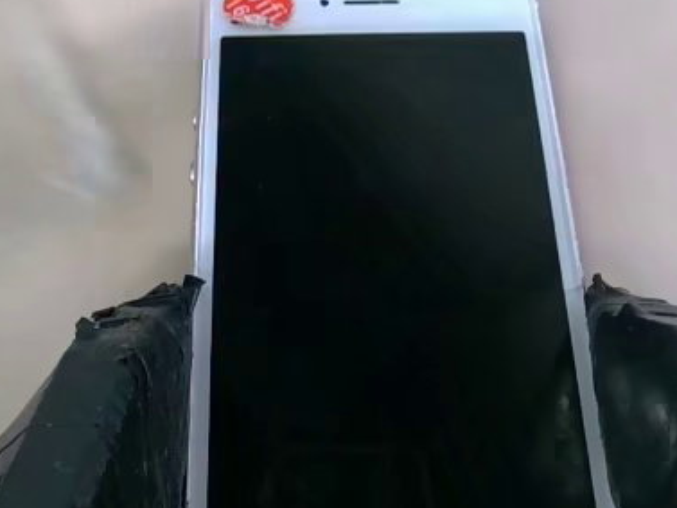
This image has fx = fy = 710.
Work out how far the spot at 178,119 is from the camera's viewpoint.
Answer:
Approx. 13.3 cm
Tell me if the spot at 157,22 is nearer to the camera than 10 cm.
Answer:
No
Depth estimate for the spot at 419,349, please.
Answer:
Approx. 10.3 cm
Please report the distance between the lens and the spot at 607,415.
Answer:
Approx. 9.2 cm
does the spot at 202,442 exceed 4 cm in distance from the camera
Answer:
Yes
